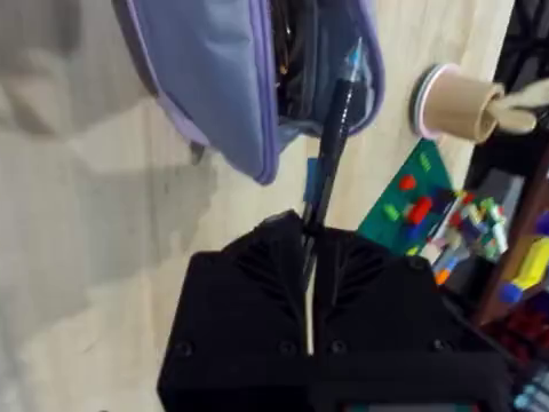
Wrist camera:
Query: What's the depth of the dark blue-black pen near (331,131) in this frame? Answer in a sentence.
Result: The dark blue-black pen near (331,131) sits about 0.183 m away.
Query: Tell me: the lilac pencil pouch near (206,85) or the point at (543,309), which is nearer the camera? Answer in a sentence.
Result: The lilac pencil pouch near (206,85) sits closer.
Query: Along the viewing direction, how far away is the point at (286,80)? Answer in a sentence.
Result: The point at (286,80) sits about 0.268 m away.
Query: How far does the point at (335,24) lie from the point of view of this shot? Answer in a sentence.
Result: That's 0.215 m.
